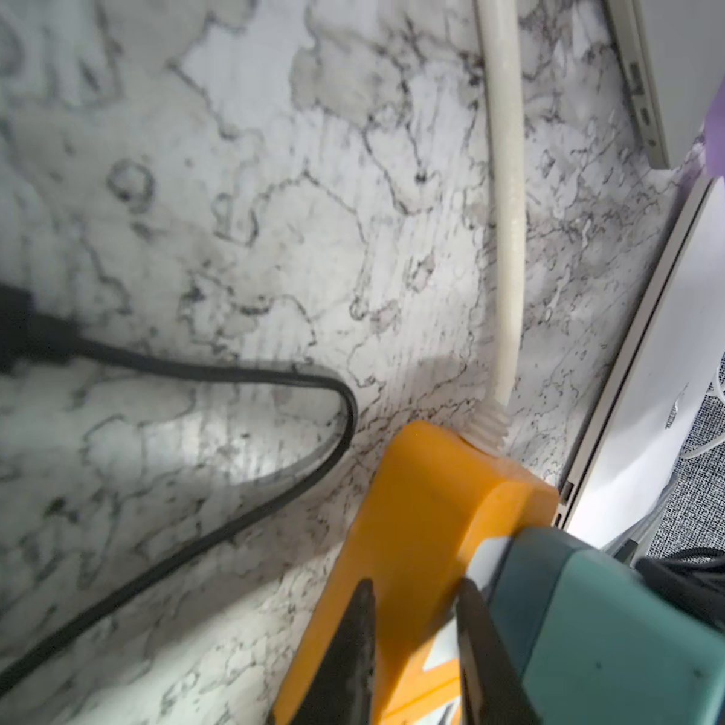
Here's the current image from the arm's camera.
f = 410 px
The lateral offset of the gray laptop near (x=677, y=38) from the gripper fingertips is 0.078 meters right.
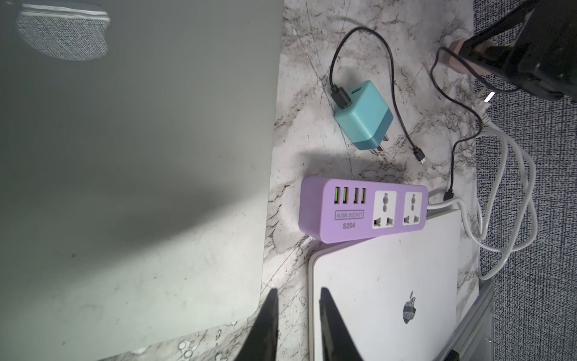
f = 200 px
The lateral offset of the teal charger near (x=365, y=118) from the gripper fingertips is 0.063 meters right.
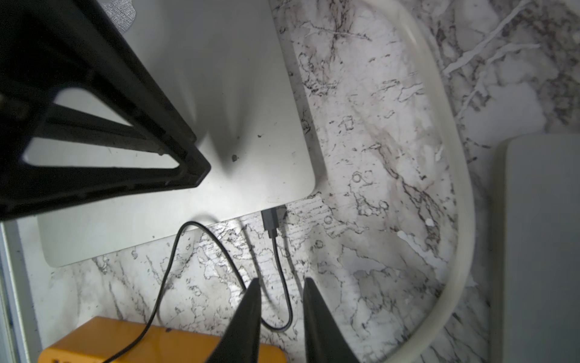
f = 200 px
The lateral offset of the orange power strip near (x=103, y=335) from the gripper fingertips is 0.124 meters left.
